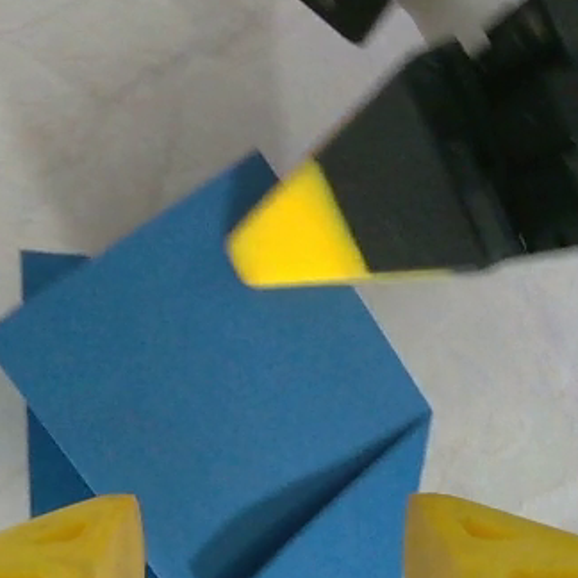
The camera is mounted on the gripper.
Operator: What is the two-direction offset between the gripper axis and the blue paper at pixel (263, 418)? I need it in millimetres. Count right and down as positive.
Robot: -1, 55
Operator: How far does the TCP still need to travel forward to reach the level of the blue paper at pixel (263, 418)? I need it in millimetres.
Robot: 94
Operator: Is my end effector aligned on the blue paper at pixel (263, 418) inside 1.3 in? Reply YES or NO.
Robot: NO
